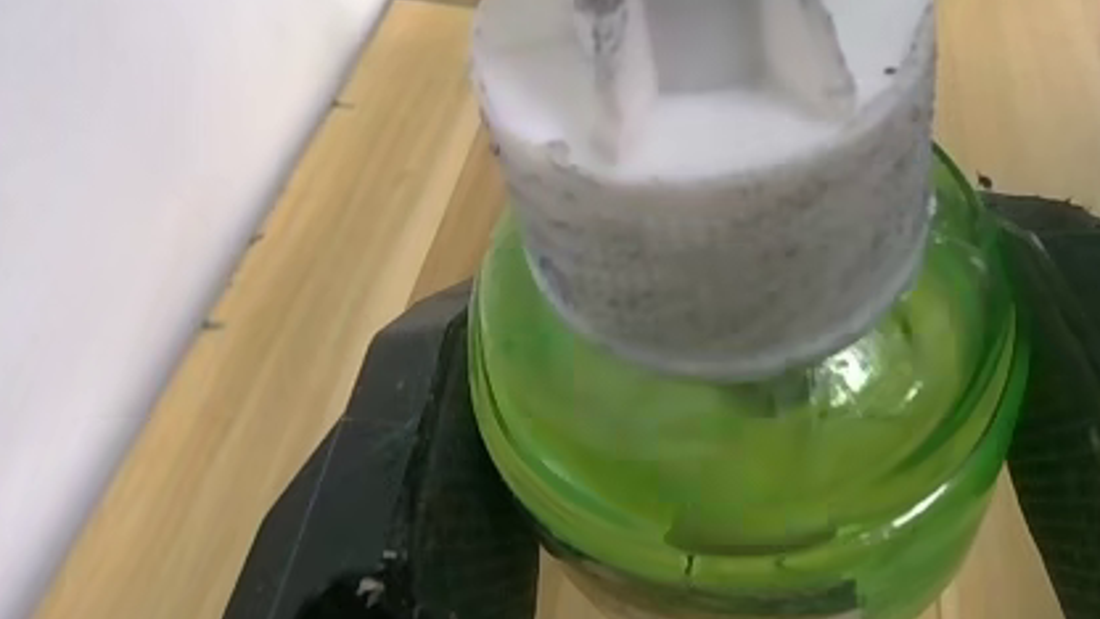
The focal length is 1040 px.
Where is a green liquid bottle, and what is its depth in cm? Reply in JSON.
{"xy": [741, 461], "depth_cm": 6.6}
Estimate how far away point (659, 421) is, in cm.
6.6
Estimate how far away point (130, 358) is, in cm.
33.1
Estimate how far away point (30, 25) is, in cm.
28.1
